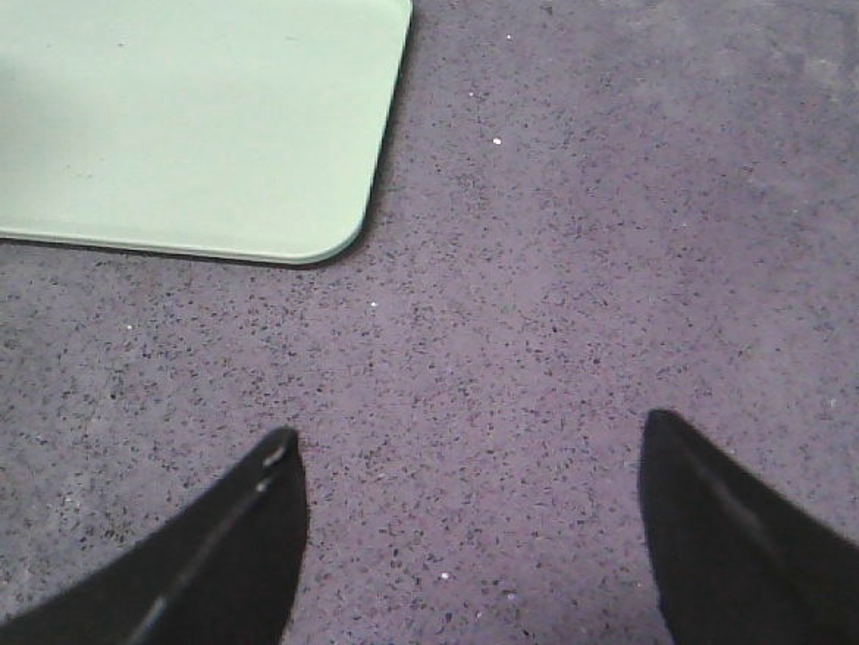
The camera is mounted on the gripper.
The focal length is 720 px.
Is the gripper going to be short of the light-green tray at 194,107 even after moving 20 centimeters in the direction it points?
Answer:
yes
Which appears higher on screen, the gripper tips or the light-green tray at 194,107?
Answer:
The light-green tray at 194,107 is higher in the photo.
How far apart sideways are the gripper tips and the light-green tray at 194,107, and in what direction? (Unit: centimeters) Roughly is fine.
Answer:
About 18 centimeters left, I think.
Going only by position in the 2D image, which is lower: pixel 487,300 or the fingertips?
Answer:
In the 2D image, the fingertips appear lower than pixel 487,300.
